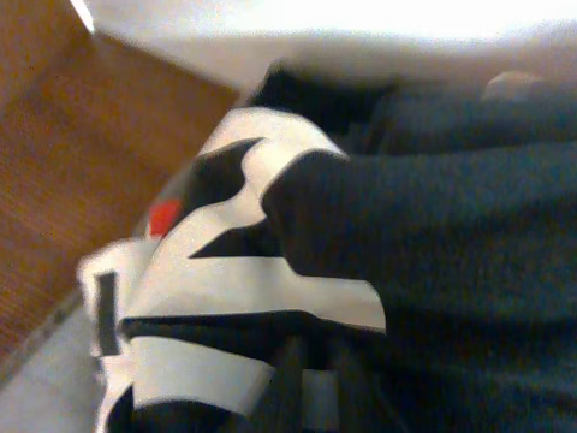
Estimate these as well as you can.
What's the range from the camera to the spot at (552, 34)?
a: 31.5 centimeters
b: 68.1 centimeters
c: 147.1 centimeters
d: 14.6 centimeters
d

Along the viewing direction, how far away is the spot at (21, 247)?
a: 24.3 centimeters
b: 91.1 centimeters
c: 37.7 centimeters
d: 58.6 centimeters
a

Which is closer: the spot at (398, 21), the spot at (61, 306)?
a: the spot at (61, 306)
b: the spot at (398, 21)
b

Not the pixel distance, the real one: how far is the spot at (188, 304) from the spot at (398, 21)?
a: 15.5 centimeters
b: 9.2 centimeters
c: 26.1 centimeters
a

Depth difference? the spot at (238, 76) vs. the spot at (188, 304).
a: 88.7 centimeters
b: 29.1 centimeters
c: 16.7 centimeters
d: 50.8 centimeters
c

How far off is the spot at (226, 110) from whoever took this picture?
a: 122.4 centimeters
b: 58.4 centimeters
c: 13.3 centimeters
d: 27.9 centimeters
d

